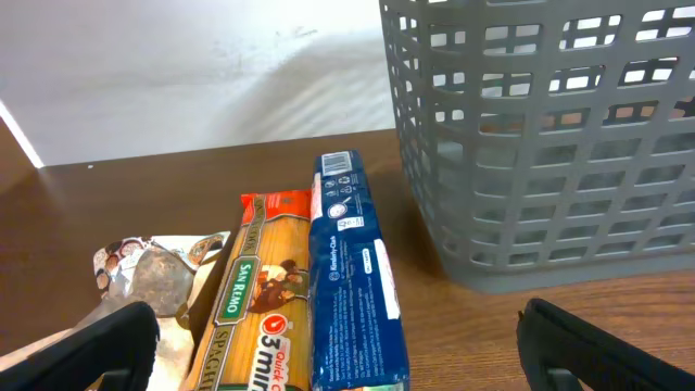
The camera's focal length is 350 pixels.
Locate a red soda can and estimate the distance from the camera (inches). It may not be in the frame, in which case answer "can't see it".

can't see it

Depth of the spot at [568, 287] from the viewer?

~11.8 inches

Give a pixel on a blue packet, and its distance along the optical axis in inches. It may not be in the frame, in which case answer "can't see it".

[353, 284], 9.1 inches

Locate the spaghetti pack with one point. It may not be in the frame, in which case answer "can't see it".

[255, 304]

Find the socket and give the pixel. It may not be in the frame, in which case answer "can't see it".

can't see it

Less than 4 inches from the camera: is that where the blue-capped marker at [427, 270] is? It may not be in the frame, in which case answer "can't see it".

can't see it

